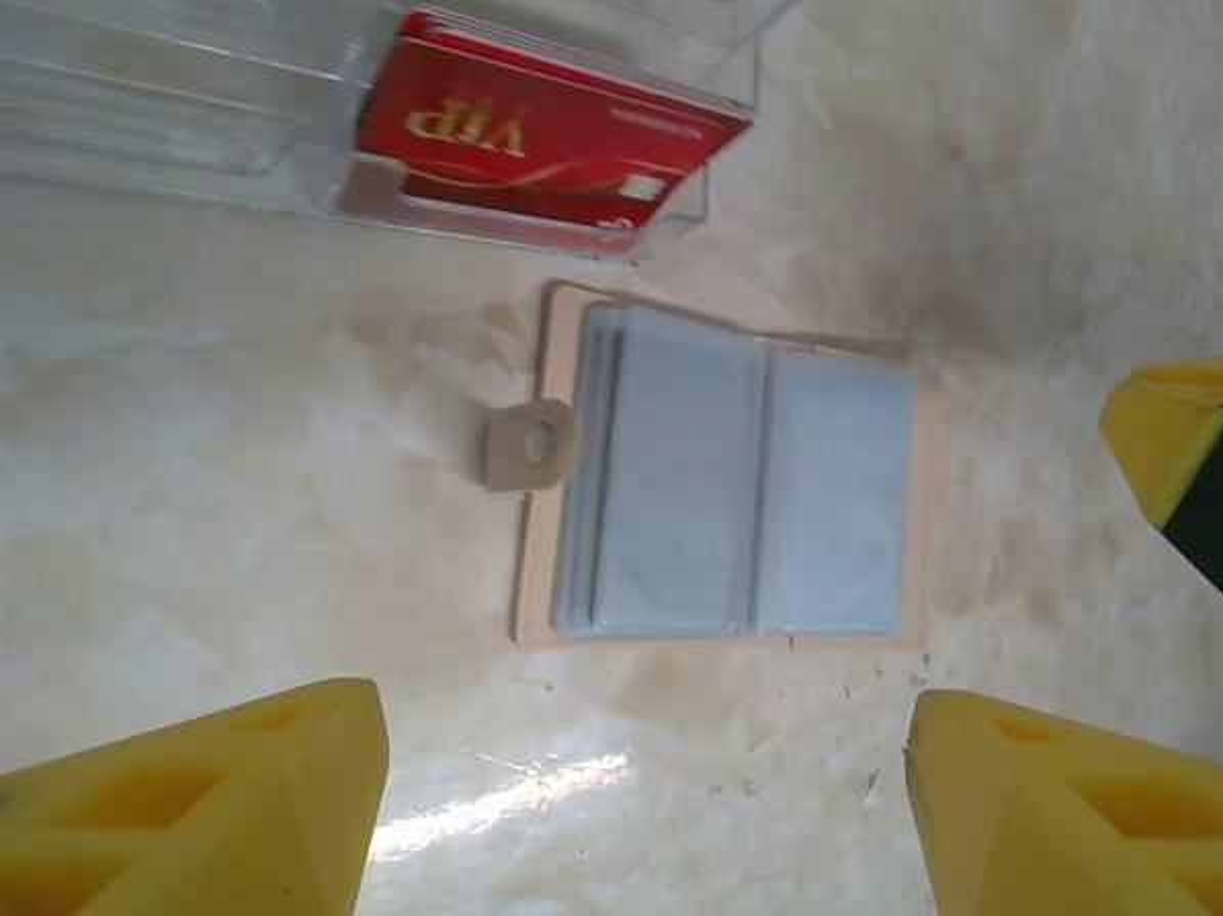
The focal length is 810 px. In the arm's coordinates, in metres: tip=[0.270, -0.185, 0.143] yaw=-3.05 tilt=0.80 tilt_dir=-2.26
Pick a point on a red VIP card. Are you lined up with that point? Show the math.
Red VIP card: at (556, 138)
Spot straight below the gripper: (341, 603)
Error right in the image ≈ 0.036 m
Error up in the image ≈ 0.113 m
Image right, in the arm's axes = (cos(yaw), sin(yaw)) = (cos(-3.05), sin(-3.05)) = (-0.996, -0.091)
Image up, in the arm's axes = (-sin(yaw), cos(yaw)) = (0.091, -0.996)
Move = error right · image right + error up · image up = 0.036 · (-0.996, -0.091) + 0.113 · (0.091, -0.996) = (-0.026, -0.116) m
New position = tip + move = (0.270, -0.185) + (-0.026, -0.116) = (0.244, -0.301) m
Distance to move = √((-0.026)² + (-0.116)²) = 0.119 m
Lined up (within 0.02 m)? 0.119 ≥ 0.02, so no
